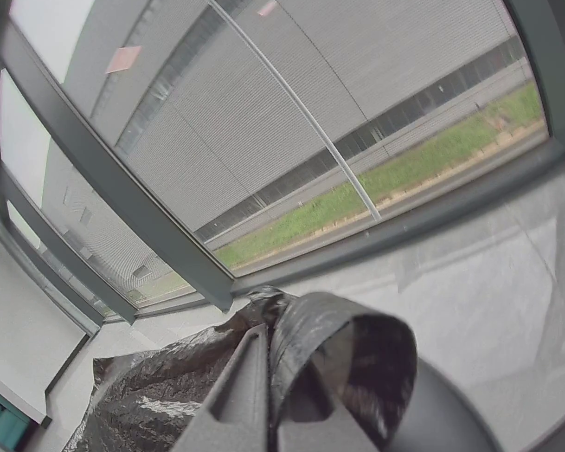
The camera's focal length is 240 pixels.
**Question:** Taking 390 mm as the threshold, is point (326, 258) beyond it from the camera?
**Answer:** yes

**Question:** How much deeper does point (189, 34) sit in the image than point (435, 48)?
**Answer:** Roughly 107 mm farther from the camera.

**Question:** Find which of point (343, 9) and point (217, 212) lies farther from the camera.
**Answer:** Probably point (217, 212).

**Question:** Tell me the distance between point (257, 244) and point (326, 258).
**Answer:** It comes to 288 mm.

